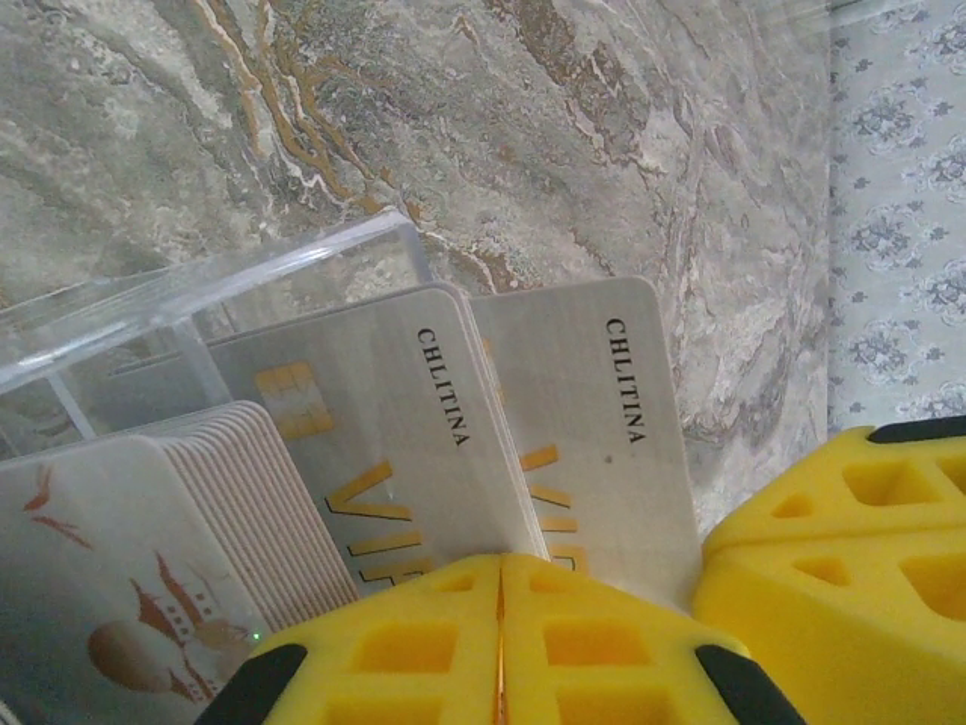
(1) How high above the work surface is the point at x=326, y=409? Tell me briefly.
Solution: Its height is 5.8 centimeters.
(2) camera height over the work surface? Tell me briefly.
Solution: It's 13.1 centimeters up.
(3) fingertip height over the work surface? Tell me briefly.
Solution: I'd estimate 7.1 centimeters.
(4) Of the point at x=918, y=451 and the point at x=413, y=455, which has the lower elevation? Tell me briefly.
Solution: The point at x=413, y=455 is lower.
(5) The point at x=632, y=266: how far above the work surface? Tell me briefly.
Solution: Its height is 0.0 centimeters.
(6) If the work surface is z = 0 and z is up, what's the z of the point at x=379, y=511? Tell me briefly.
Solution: It's 6.1 centimeters up.
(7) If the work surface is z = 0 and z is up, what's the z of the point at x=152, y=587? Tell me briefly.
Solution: Its height is 5.5 centimeters.
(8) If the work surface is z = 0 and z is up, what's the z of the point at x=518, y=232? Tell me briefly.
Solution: It's 0.0 centimeters up.
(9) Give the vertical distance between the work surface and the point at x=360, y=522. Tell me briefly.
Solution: Its height is 5.7 centimeters.
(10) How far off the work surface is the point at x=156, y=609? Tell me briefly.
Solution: Its height is 5.4 centimeters.
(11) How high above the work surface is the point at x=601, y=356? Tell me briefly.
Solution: It's 8.9 centimeters up.
